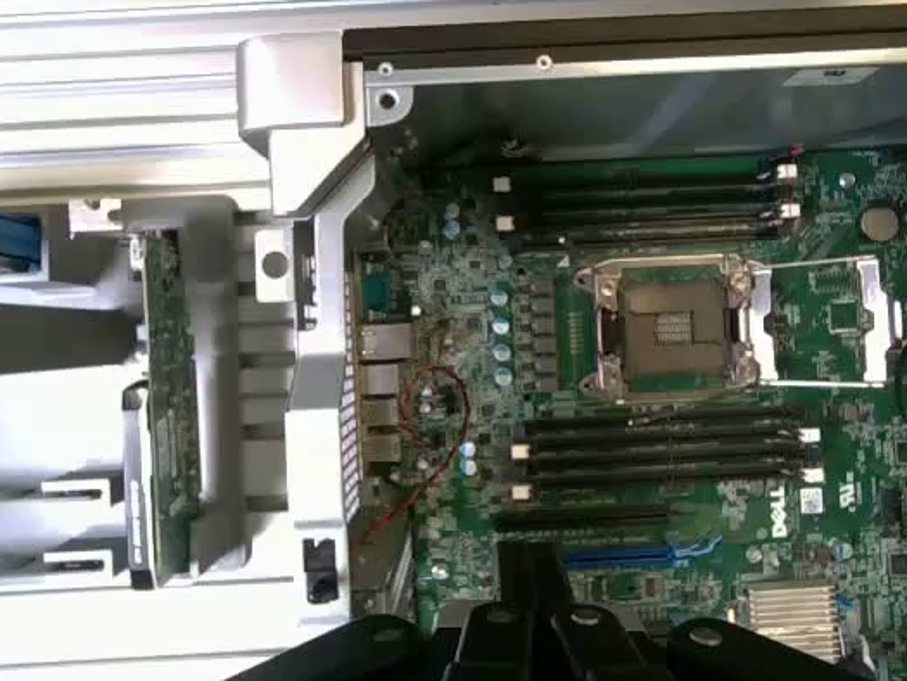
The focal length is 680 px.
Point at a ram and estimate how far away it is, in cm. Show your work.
Position in the image: (170, 398)
Opposite edges: (166, 231), (176, 573)
Apparent size = √((176 - 166)² + (573 - 231)²) = 342 px
Actual size ≈ 16.2 cm
Depth = focal length · actual size / apparent size = 680 · 16.2 / 342 = 32.2 cm
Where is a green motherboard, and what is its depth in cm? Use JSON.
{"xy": [491, 384], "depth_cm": 36.2}
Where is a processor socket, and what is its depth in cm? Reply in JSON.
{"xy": [672, 332], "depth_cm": 36.2}
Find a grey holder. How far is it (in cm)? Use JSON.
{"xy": [42, 339], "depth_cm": 29.8}
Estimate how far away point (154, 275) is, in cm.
30.5
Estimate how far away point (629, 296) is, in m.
0.363
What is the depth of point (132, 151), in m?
0.389
